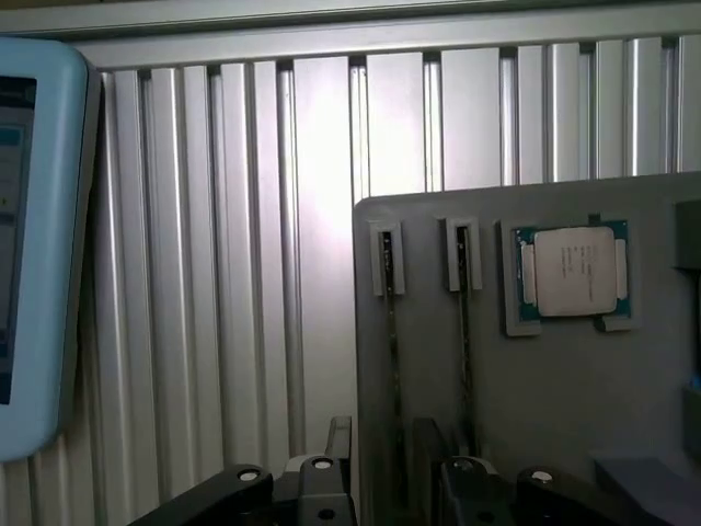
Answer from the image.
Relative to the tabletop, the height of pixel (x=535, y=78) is 0 inches.
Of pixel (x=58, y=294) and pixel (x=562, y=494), pixel (x=562, y=494) is higher.
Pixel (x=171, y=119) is 0 inches above the tabletop.
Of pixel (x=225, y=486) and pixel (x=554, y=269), pixel (x=554, y=269) is lower.
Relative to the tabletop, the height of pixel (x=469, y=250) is 1 inch.
